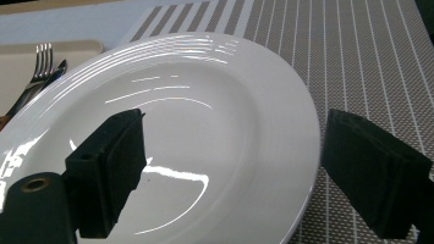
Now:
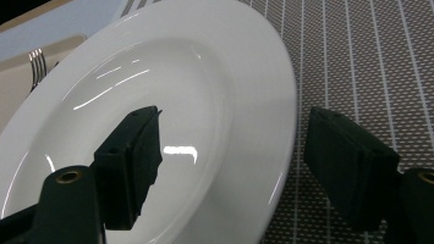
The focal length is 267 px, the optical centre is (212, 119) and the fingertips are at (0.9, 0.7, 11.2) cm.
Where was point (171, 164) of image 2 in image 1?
[175, 188]
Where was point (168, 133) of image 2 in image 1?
[178, 155]
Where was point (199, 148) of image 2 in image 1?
[213, 176]
